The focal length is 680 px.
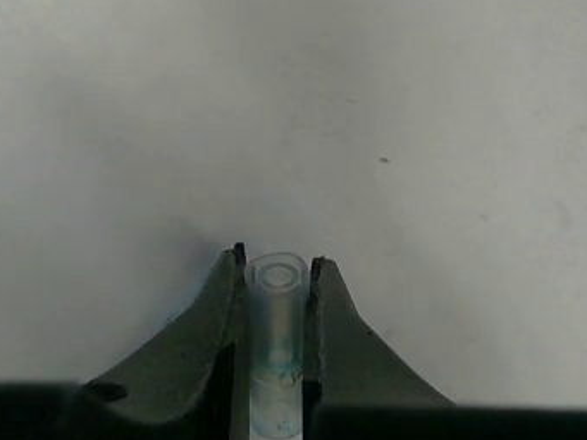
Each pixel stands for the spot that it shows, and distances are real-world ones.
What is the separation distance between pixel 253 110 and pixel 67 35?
53mm

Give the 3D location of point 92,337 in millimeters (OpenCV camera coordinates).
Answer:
(-57, 33, 195)

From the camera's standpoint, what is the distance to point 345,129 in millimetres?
202

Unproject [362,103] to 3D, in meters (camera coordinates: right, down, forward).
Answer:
(0.021, -0.035, 0.202)

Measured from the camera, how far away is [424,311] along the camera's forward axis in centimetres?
23.1

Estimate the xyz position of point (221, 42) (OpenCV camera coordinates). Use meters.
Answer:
(-0.020, -0.049, 0.184)

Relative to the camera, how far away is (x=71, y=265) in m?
0.19

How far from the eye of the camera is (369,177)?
0.21 m

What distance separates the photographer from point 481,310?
0.24m

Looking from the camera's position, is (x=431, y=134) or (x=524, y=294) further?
(x=524, y=294)

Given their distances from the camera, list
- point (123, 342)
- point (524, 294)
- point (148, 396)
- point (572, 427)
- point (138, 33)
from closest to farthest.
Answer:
point (572, 427) → point (148, 396) → point (138, 33) → point (123, 342) → point (524, 294)

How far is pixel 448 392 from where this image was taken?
244mm

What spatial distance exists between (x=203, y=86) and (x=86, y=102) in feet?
0.10

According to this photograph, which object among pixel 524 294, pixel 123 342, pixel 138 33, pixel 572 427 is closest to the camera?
pixel 572 427

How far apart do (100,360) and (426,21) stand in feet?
0.46

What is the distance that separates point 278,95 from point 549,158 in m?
0.10

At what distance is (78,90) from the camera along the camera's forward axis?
0.575ft

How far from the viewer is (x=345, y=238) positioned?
0.21 metres

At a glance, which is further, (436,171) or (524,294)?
(524,294)

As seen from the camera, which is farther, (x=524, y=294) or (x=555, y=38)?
(x=524, y=294)

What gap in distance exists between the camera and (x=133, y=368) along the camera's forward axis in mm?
86

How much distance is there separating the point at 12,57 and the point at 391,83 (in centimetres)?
10.6
